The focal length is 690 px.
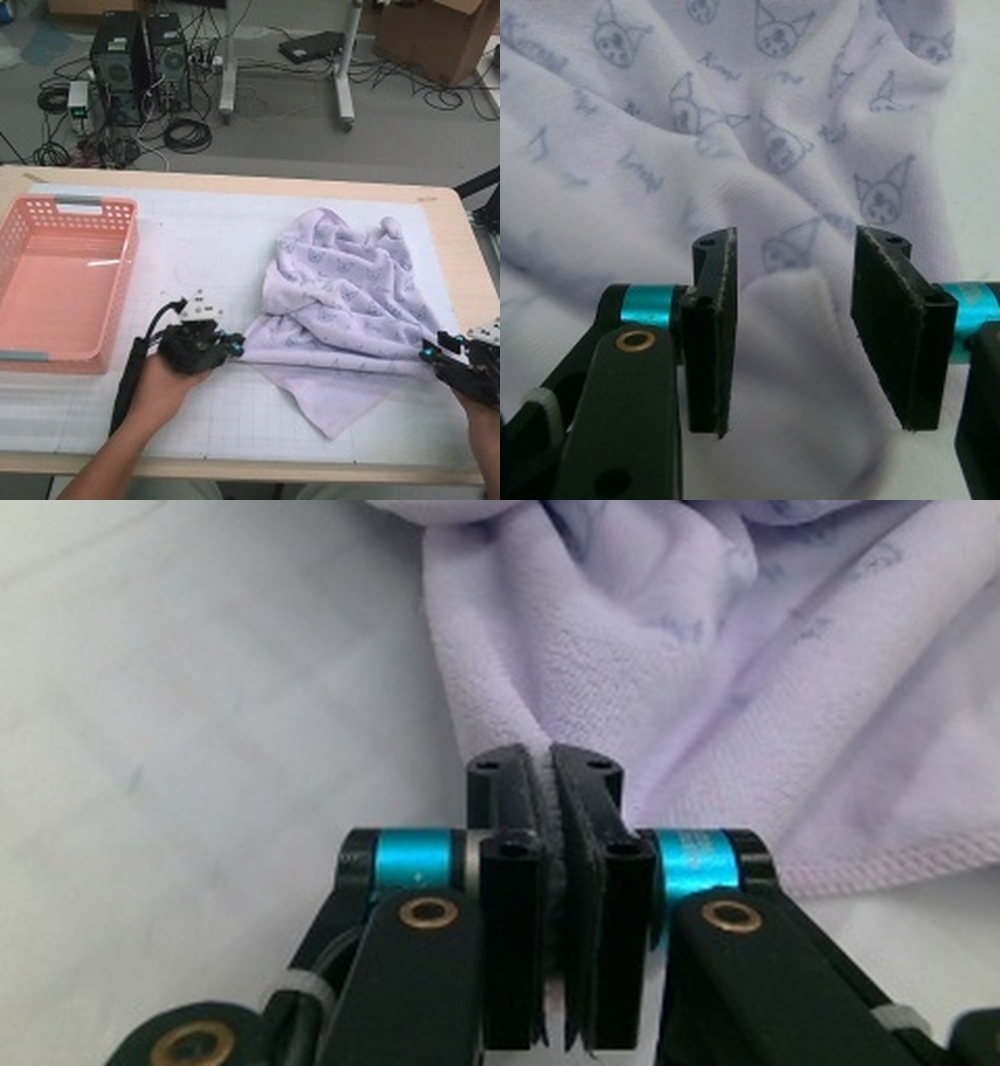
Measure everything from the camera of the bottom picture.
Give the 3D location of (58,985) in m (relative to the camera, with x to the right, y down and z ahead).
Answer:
(-0.067, 0.031, 0.101)

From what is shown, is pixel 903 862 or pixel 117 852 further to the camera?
pixel 903 862

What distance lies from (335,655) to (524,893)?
8.7 centimetres

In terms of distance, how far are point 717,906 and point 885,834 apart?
0.302 feet

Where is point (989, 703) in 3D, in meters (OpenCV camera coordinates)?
(0.128, -0.021, 0.184)

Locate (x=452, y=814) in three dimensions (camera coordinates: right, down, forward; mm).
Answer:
(-9, 6, 128)

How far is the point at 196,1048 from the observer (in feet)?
0.19

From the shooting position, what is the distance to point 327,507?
0.17 meters

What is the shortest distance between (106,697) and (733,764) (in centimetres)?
12.1

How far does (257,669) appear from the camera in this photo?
139 millimetres

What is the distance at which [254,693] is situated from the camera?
0.447 ft

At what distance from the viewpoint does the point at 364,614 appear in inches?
6.03

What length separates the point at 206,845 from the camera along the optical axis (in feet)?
0.39

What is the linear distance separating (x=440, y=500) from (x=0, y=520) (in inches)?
3.82

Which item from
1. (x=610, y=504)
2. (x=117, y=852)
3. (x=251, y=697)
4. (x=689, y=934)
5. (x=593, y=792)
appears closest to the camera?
(x=689, y=934)

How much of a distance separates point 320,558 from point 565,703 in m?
0.07

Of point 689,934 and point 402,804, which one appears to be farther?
point 402,804

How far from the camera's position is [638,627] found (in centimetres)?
13.8

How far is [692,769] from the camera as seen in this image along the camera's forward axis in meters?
0.14

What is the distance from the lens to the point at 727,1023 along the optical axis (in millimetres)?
62

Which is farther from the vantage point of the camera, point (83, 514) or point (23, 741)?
point (83, 514)

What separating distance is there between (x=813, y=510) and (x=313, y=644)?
131 millimetres

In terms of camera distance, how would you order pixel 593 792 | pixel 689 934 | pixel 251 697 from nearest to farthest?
pixel 689 934, pixel 593 792, pixel 251 697
